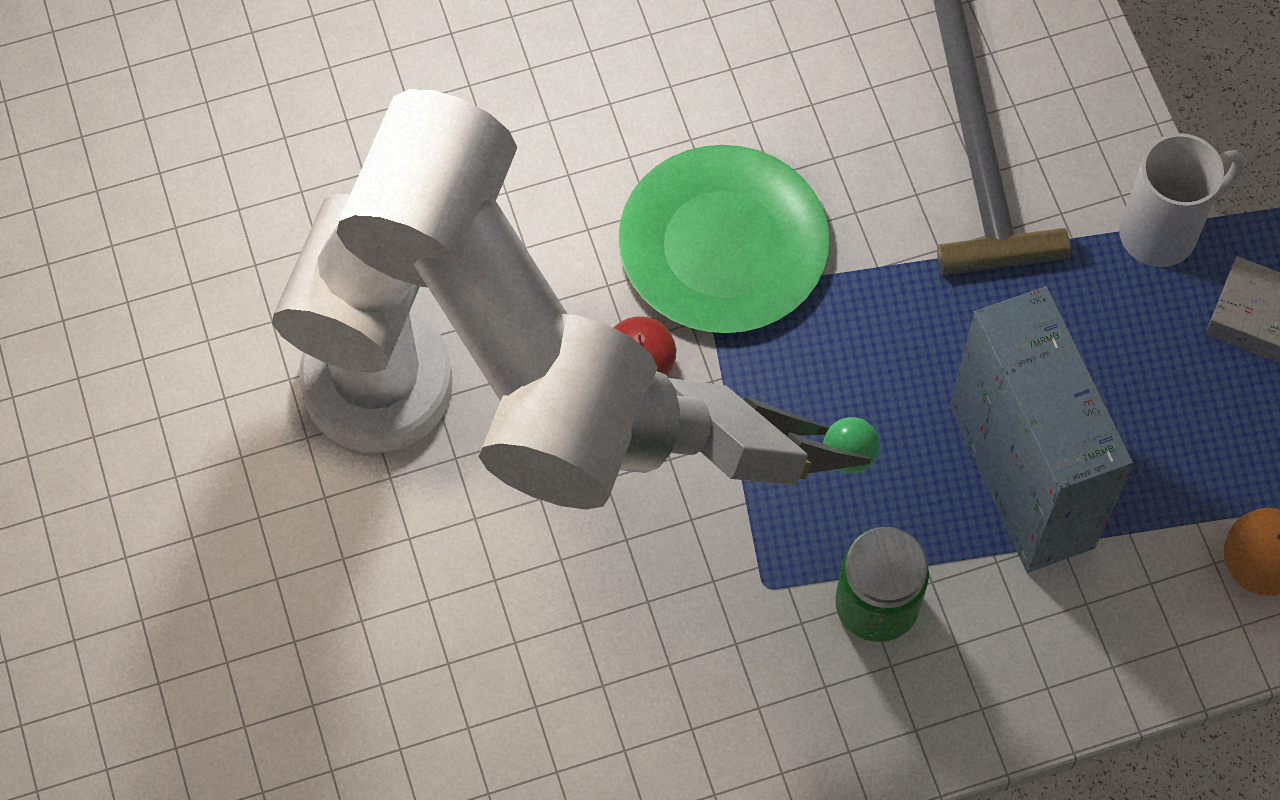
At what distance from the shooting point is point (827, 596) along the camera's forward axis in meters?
2.139

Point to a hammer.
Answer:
(985, 169)

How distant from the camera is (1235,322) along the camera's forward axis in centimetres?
220.1

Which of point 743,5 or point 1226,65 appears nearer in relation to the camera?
point 743,5

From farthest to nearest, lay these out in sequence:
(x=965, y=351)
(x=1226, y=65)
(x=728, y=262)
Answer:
(x=1226, y=65) → (x=728, y=262) → (x=965, y=351)

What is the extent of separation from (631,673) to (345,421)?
314 millimetres

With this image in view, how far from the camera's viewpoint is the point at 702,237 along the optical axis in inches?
89.10

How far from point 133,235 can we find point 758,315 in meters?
0.545

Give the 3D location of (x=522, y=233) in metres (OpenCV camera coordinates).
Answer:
(-0.102, -0.144, 2.271)

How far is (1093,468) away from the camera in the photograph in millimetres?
1981

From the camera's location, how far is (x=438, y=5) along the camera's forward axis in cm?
236.2

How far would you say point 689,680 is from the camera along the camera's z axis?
2.111 m

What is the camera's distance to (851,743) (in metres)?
2.090

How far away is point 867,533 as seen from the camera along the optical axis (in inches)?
81.03

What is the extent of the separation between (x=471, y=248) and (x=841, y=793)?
0.566 m

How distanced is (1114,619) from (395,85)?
78.1 cm

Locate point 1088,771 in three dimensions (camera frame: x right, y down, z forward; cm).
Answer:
(46.1, 38.2, 270.3)

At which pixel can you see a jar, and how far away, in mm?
[882,584], 2041 mm

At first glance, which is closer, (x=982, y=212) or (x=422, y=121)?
(x=422, y=121)
